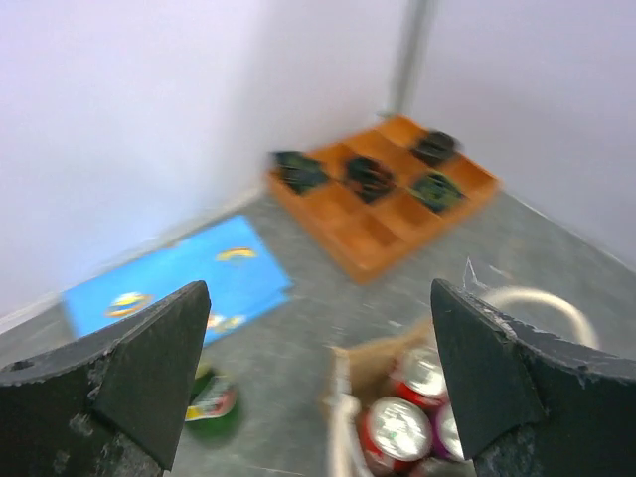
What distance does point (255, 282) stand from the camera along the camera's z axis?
0.586 metres

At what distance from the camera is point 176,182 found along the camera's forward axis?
0.578 meters

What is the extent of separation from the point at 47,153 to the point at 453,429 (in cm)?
52.6

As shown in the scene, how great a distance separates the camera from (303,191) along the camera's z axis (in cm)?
66.7

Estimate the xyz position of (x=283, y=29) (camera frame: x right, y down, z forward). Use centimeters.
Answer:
(-5.8, -30.0, 55.5)

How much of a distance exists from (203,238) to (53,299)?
224mm

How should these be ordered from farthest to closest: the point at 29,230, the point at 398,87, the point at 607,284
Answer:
the point at 398,87 → the point at 607,284 → the point at 29,230

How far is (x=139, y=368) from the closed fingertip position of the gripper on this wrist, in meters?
0.071

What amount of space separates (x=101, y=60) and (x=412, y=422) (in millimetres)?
498

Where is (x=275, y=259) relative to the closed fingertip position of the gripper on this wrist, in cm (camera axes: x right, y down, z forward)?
(-7.5, 1.6, 47.3)

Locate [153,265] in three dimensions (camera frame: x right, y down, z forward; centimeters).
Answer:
(-25.8, 4.2, 58.5)

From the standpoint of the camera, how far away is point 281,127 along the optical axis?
664 millimetres

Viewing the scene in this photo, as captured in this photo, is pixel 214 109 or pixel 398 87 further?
pixel 398 87

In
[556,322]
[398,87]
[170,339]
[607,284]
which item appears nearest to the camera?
[170,339]

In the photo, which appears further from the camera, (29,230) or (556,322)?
(556,322)

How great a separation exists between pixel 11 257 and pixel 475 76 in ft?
2.643

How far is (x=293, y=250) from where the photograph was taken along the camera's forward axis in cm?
63.7

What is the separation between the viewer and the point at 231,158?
0.625 metres

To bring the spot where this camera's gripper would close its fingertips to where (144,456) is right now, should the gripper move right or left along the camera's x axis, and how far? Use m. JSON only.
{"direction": "left", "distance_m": 0.042}

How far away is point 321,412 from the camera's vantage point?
47.6 centimetres

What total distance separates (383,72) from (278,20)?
0.316 metres

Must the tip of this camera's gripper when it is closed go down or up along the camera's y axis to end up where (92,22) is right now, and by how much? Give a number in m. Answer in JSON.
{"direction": "up", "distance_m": 0.242}

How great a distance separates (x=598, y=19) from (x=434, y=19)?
0.921ft

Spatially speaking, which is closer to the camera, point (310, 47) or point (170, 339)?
point (170, 339)

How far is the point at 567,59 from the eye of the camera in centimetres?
61.5

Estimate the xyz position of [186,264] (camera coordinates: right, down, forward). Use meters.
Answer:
(-0.211, 0.041, 0.593)

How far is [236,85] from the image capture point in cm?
55.3
